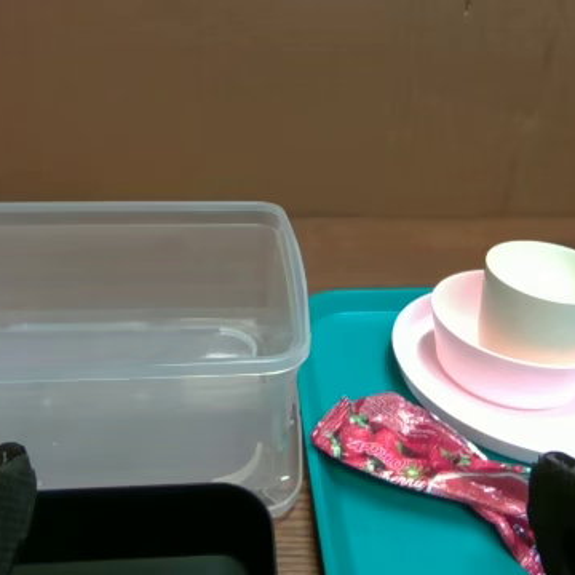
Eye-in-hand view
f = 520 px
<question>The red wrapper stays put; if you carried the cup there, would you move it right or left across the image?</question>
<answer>left</answer>
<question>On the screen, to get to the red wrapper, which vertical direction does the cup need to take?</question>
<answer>down</answer>
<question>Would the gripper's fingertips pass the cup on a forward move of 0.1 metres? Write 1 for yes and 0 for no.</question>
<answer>0</answer>
